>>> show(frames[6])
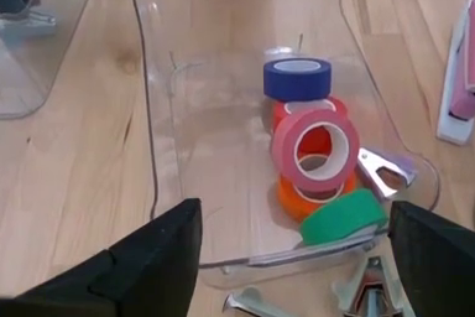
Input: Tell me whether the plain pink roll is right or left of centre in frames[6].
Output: right
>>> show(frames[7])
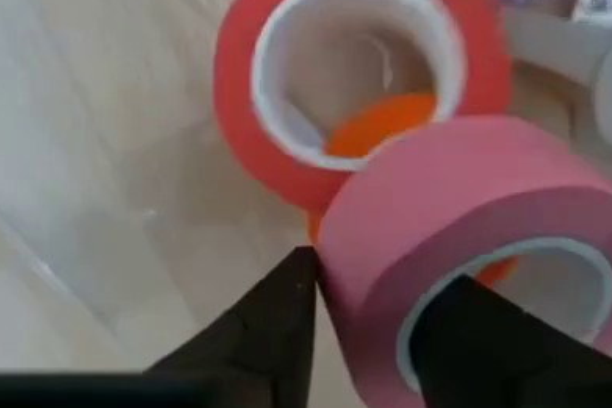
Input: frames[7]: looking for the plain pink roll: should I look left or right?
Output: right
